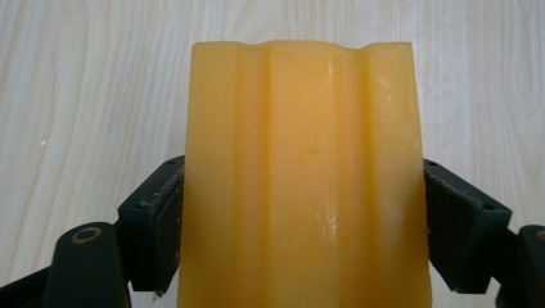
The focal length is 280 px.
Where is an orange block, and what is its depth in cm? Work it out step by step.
Position in the image: (302, 180)
Endpoints: (184, 174), (423, 174)
Apparent span = 423 - 184 = 239 px
Actual span: about 6.6 cm
Distance from the camera = focal length * actual span / apparent span = 280 * 6.6 / 239 = 7.7 cm
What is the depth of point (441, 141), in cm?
17.0
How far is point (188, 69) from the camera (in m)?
0.181
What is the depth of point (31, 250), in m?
0.163
